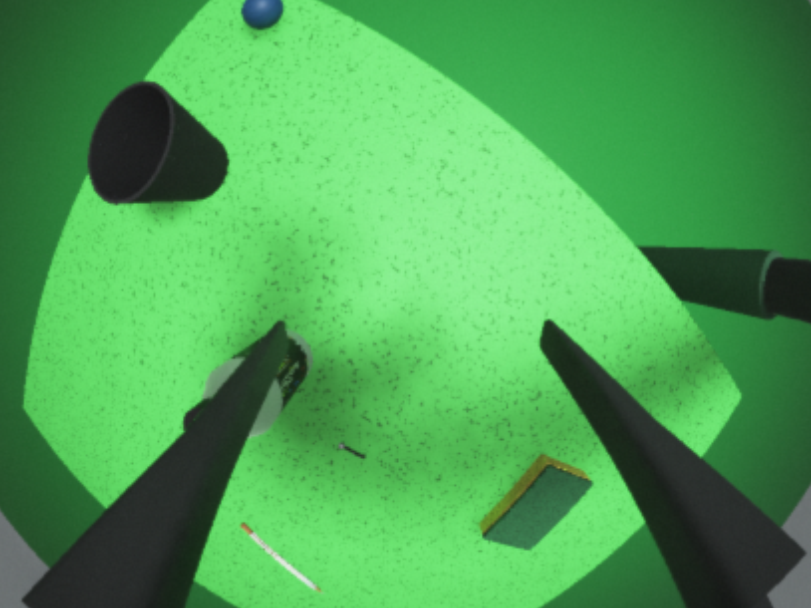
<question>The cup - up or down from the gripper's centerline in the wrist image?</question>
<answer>up</answer>
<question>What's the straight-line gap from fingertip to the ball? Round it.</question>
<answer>12 inches</answer>
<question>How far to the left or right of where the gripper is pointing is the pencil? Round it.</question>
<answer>left: 6 inches</answer>
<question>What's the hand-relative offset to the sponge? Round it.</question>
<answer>right: 5 inches, down: 9 inches and forward: 2 inches</answer>
